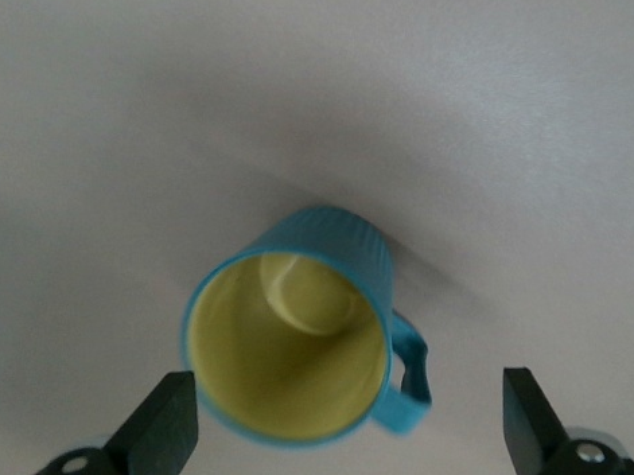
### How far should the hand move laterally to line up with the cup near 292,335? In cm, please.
3.7 cm left

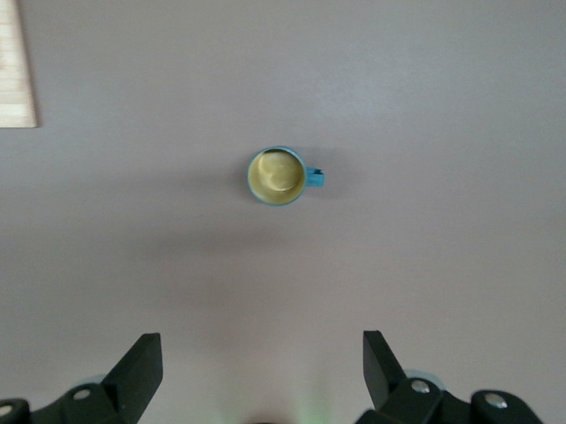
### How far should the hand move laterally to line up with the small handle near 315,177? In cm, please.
6.0 cm right

